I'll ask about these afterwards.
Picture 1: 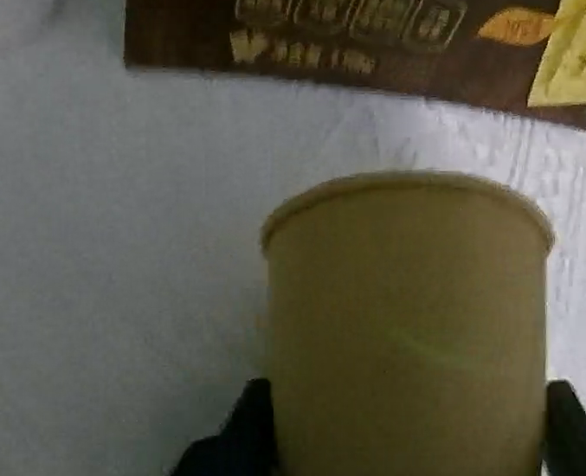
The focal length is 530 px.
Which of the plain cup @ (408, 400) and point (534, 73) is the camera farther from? point (534, 73)
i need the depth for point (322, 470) approx. 88 mm
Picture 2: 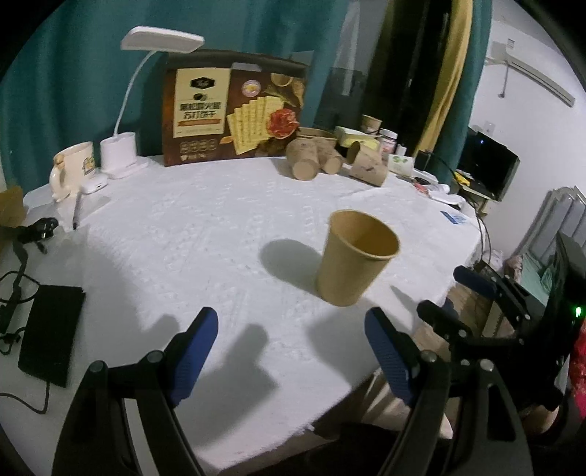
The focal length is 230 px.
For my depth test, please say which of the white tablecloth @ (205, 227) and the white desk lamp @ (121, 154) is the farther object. the white desk lamp
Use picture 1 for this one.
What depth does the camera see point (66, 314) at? approx. 135 mm
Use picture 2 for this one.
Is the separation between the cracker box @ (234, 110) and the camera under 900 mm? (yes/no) yes
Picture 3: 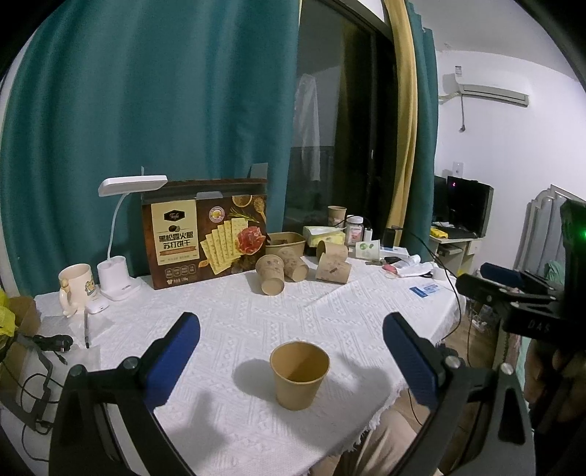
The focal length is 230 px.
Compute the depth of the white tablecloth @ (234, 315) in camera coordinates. approx. 444 mm
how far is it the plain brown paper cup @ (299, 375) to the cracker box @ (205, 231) approx. 402 mm
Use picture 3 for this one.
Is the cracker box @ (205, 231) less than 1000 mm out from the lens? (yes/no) yes
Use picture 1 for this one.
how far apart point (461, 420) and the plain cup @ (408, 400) approx. 10 mm
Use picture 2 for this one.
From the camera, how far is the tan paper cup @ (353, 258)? approx. 177 mm
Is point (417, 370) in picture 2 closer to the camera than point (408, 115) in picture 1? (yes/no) yes
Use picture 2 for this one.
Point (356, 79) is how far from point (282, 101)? approx. 1124 mm
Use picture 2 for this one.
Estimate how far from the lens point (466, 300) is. approx. 1302 mm
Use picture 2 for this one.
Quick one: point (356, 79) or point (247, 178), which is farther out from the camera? point (356, 79)
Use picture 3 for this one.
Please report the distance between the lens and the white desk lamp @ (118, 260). approx. 455 mm
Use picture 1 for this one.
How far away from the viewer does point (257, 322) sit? approx. 148 mm
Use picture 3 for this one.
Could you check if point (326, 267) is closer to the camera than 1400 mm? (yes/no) yes
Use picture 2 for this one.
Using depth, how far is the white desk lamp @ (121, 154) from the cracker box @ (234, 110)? approx. 265 mm
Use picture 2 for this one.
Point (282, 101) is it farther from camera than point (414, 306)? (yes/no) yes
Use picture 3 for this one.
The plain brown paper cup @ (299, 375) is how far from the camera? approx. 283 mm
